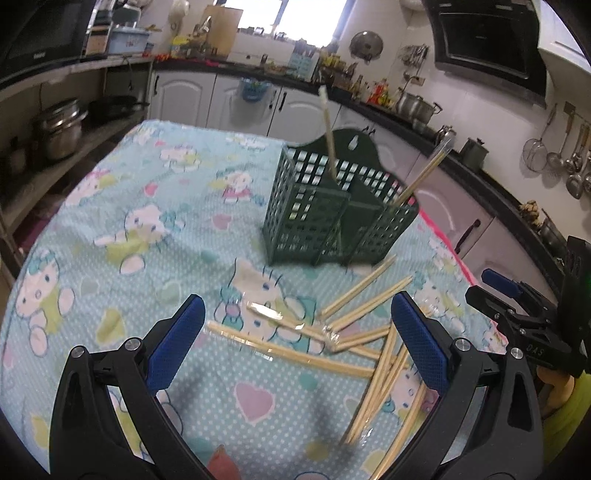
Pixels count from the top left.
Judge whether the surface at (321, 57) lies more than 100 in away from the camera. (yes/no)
No
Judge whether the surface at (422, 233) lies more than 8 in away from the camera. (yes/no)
Yes
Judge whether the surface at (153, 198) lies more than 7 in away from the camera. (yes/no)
Yes
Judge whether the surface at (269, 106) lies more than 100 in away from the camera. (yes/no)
No
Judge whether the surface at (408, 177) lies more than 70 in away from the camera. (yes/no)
No
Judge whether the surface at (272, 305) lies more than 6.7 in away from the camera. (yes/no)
Yes
